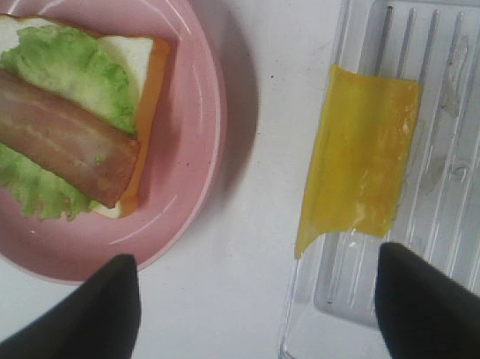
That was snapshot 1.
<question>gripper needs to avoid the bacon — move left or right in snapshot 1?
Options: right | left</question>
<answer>right</answer>
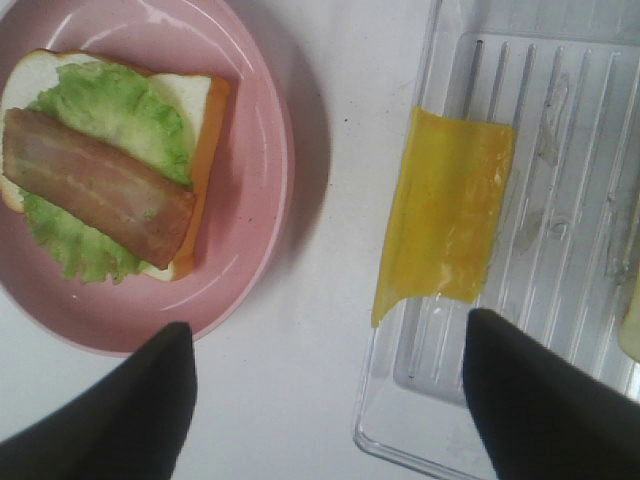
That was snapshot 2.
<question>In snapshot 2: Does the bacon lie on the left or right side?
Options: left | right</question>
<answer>left</answer>
